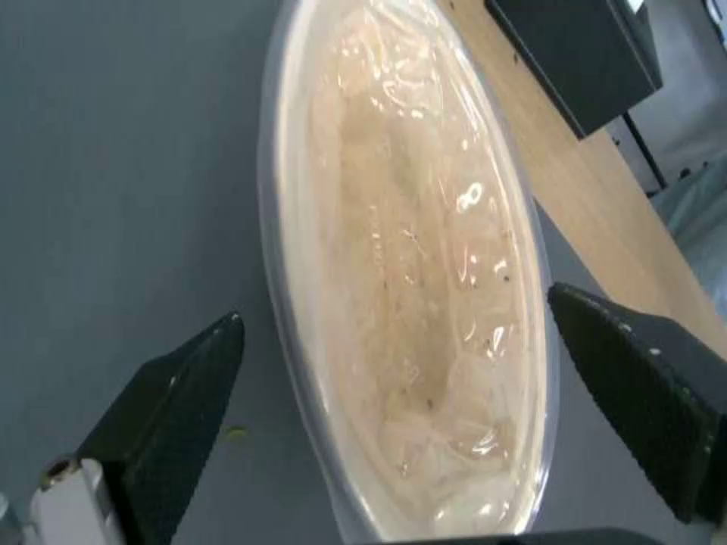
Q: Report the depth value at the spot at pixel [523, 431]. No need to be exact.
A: 16 centimeters
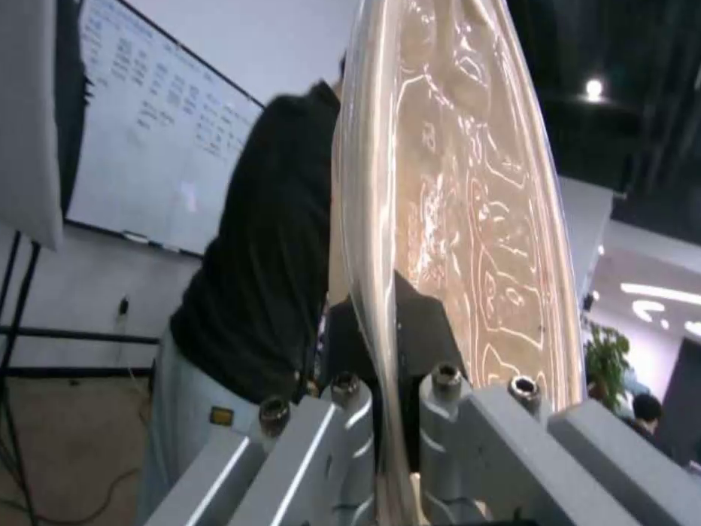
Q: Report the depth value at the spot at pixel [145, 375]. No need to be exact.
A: 248 centimeters
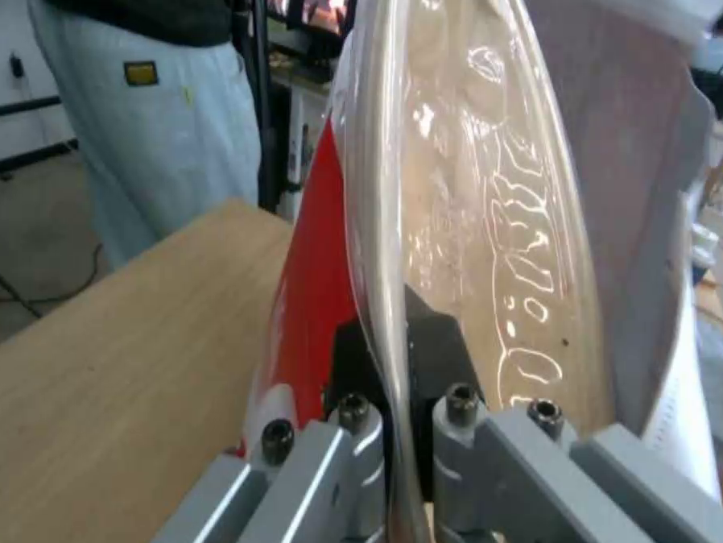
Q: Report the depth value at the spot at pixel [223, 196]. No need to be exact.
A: 84 centimeters
